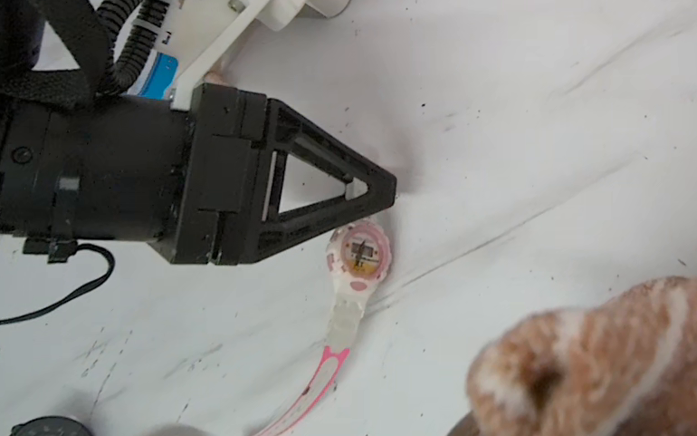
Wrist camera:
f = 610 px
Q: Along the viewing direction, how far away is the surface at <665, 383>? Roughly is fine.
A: The depth is 0.08 m.
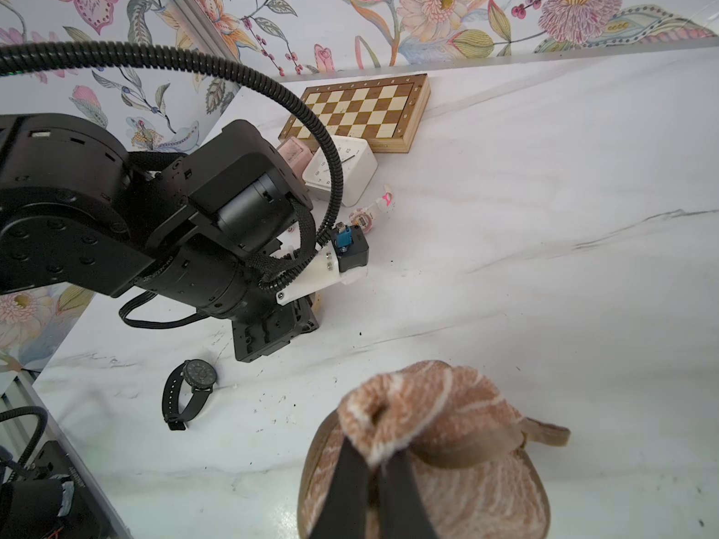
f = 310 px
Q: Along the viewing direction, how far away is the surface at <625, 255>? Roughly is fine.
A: The depth is 0.28 m.
